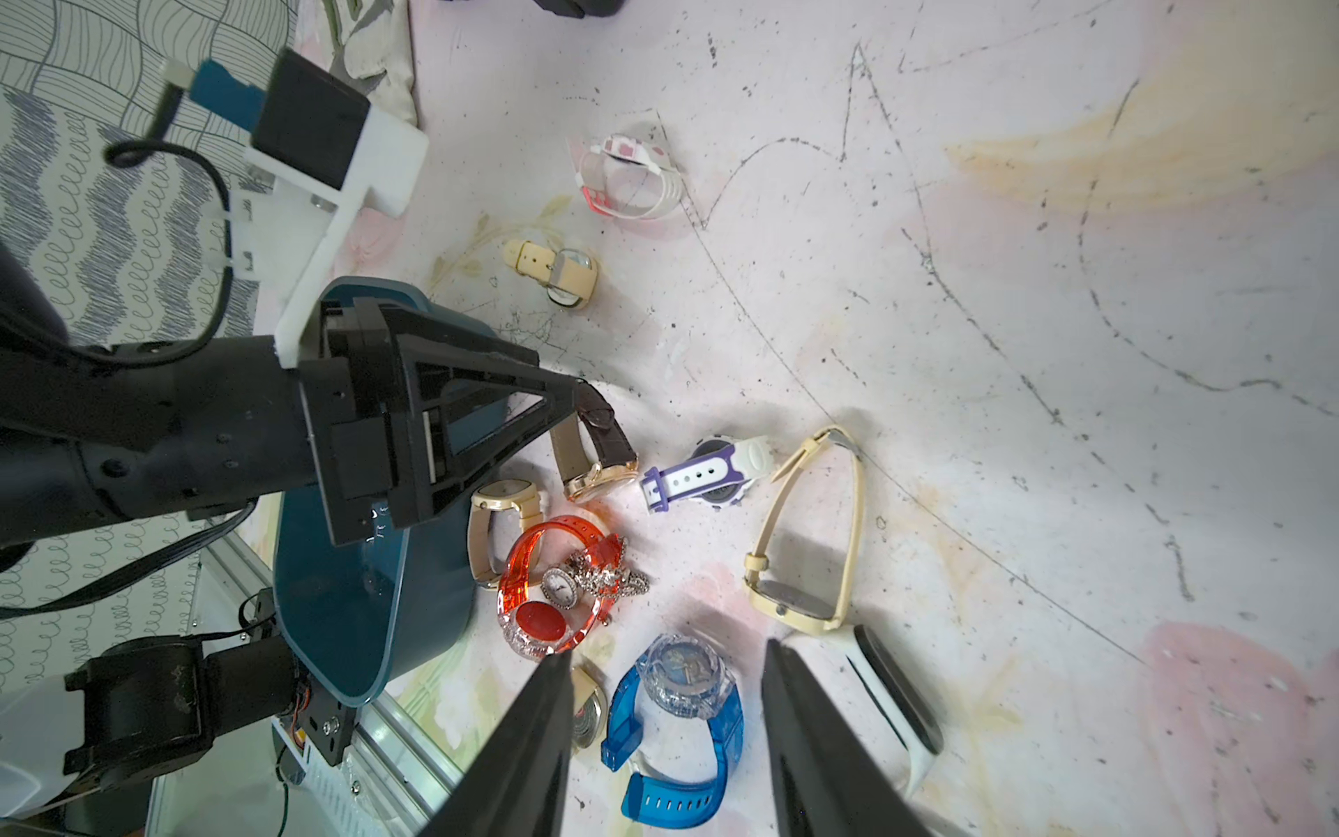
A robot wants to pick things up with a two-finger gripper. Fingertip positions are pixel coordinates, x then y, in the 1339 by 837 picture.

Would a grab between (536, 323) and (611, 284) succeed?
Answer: No

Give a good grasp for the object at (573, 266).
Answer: [[531, 301], [603, 250]]

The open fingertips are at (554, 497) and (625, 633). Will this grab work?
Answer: Yes

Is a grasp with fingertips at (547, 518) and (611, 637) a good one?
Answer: Yes

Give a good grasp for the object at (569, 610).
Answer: [[568, 496], [568, 664]]

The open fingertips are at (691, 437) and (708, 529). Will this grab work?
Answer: Yes

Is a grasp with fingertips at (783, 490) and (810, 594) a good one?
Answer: No

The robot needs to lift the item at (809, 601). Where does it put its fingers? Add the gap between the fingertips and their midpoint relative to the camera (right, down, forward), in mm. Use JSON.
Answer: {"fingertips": [[748, 415], [772, 624]], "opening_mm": 88, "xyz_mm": [45, 46, 215]}

